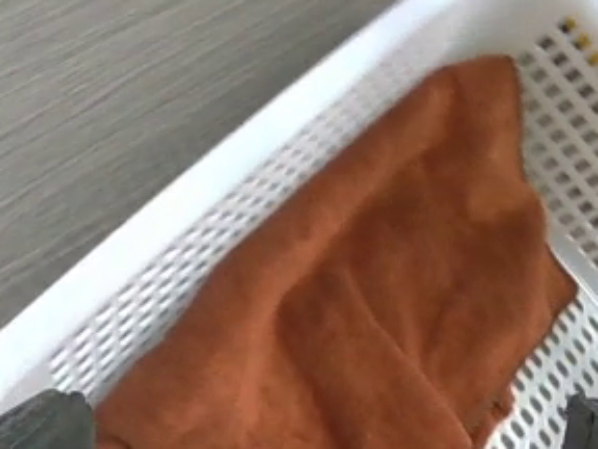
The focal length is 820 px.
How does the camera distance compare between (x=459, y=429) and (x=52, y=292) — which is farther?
(x=459, y=429)

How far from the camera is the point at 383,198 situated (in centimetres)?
39.8

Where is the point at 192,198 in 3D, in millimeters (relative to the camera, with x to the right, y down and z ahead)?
(-36, -8, 281)

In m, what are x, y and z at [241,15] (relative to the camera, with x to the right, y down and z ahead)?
(-0.029, -0.107, 0.436)

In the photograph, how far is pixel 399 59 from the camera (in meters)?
0.35

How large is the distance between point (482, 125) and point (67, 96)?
0.654ft

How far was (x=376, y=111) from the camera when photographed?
379mm

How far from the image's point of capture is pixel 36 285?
354mm

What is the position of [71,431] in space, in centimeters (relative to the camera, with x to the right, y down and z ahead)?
(-3.9, 3.5, 13.8)

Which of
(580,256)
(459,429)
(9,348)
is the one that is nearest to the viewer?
(9,348)

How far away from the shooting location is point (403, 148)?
0.40m

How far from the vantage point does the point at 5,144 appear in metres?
0.37

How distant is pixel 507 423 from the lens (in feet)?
1.36

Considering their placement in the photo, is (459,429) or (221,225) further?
(459,429)

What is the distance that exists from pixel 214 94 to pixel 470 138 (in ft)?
0.42

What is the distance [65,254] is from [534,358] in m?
0.25

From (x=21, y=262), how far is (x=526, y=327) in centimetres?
24.4

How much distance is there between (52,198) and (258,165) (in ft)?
0.39

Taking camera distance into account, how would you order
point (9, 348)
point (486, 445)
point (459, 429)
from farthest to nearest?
point (486, 445) > point (459, 429) > point (9, 348)

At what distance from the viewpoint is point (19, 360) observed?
24.3 centimetres

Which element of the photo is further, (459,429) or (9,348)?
(459,429)

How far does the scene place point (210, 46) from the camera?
0.42 meters

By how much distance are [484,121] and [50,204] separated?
0.21 meters
